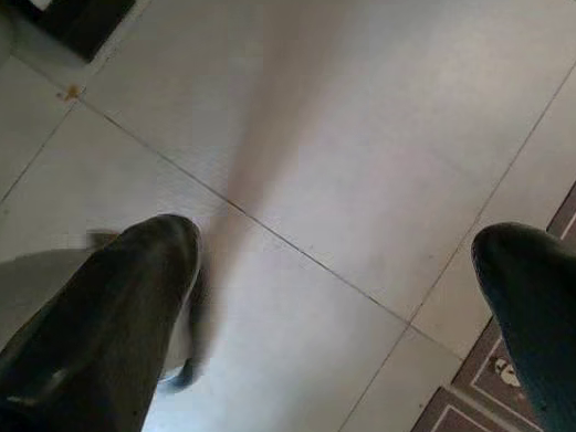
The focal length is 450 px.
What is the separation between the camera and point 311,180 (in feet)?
2.156

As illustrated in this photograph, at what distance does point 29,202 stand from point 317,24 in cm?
48.6

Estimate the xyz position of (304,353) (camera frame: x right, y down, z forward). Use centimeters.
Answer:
(2.4, 20.5, 67.3)

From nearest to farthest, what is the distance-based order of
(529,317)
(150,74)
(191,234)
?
(529,317)
(191,234)
(150,74)

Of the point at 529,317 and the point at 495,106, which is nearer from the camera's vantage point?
the point at 529,317

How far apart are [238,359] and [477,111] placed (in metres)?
0.526

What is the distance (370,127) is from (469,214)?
20.8 cm

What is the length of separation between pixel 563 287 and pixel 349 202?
0.597m

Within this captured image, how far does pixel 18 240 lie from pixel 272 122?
397 mm

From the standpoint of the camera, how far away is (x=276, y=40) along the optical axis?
63.3 centimetres

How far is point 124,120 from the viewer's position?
0.620 meters

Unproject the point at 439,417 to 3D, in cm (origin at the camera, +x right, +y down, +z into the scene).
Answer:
(23.6, 31.4, 70.0)

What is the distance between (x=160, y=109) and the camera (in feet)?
2.050

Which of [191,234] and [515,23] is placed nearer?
[191,234]

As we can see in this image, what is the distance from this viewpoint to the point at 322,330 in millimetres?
674

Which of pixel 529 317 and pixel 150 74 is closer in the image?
pixel 529 317

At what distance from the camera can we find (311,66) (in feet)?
2.100

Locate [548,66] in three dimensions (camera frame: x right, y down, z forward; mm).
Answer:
(420, -240, 690)

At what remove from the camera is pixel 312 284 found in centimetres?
67.0

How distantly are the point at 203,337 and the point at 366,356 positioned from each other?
0.808 ft

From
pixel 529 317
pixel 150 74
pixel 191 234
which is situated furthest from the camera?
pixel 150 74

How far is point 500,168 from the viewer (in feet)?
2.264

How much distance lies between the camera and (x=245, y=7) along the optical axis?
24.69 inches
